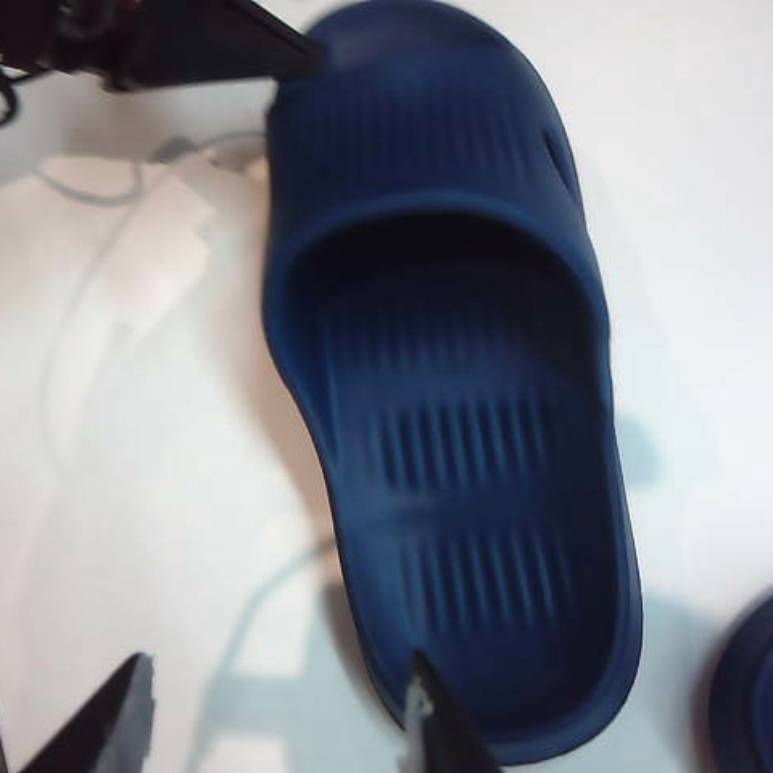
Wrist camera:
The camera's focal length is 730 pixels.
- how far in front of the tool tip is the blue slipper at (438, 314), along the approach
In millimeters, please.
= 171
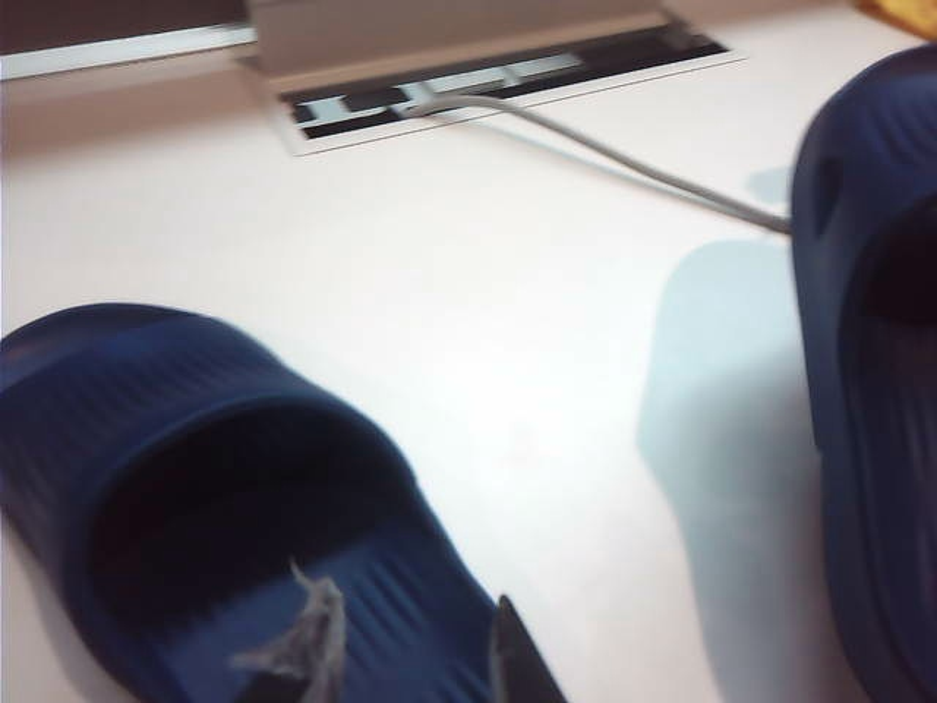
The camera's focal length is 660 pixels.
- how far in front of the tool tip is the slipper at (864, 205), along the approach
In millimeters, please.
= 141
